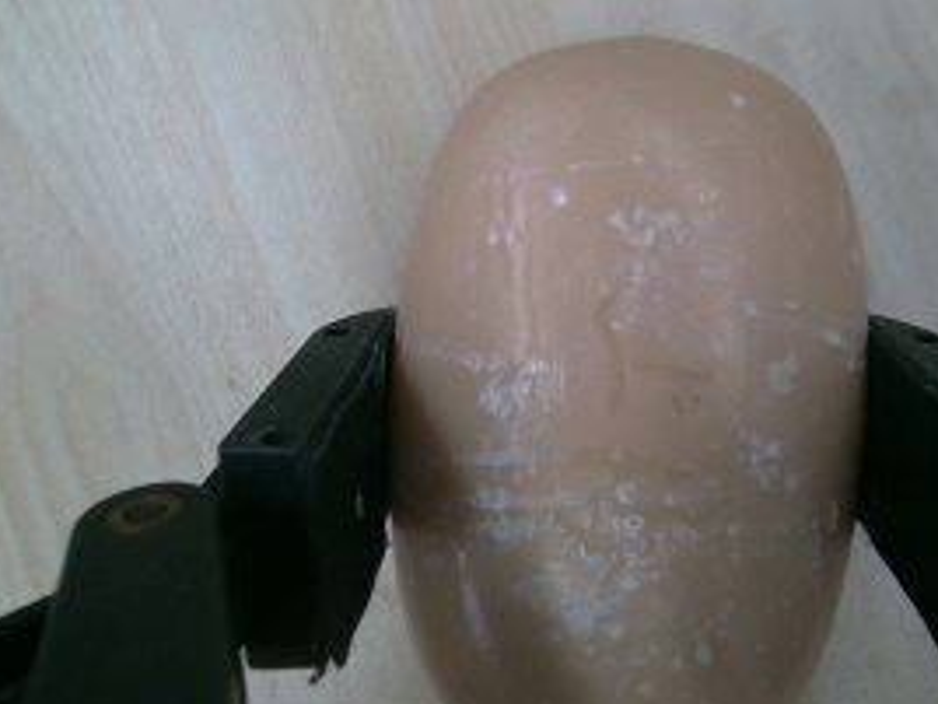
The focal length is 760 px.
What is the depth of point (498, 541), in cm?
7.5
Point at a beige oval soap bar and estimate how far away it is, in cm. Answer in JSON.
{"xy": [631, 316], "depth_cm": 7.4}
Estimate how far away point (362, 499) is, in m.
0.08
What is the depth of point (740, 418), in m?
0.07
